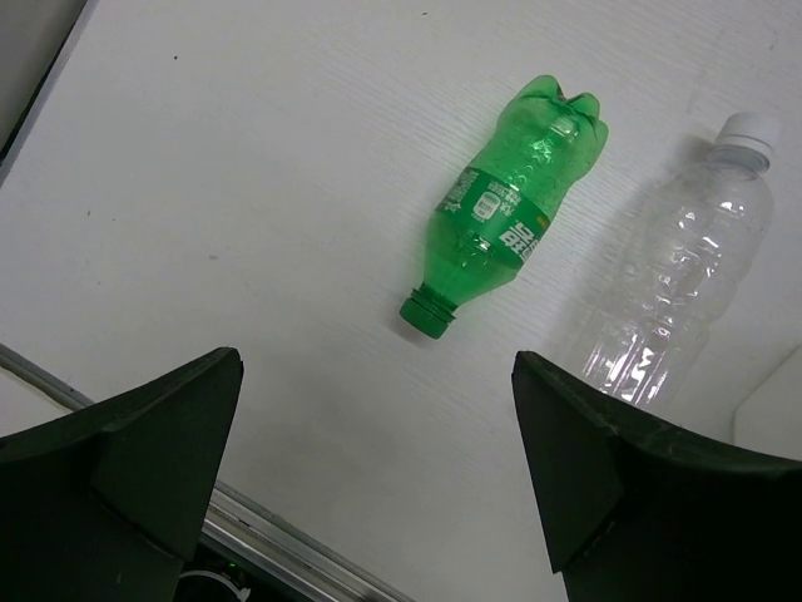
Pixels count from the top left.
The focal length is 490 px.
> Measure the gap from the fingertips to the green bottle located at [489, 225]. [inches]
about 5.6 in
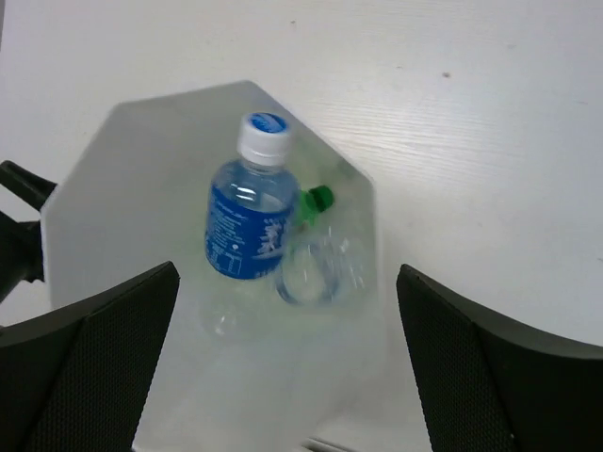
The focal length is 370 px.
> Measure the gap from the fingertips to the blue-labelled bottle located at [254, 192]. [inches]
about 4.6 in
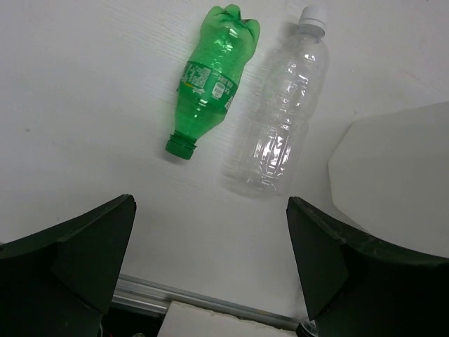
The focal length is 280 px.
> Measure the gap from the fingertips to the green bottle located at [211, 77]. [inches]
about 6.2 in
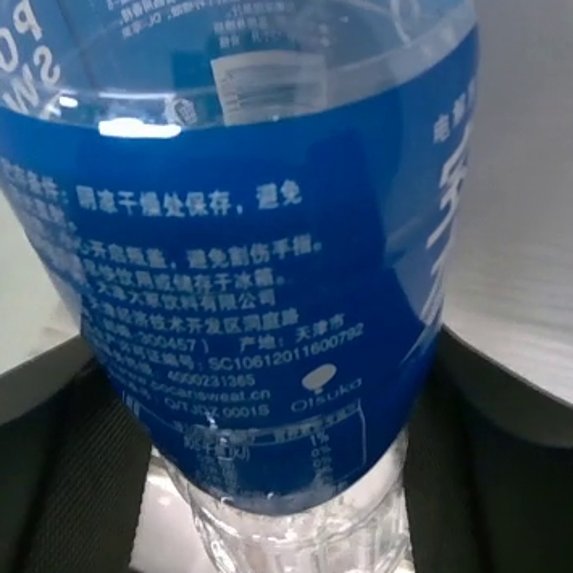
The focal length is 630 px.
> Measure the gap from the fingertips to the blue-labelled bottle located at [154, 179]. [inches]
about 3.6 in
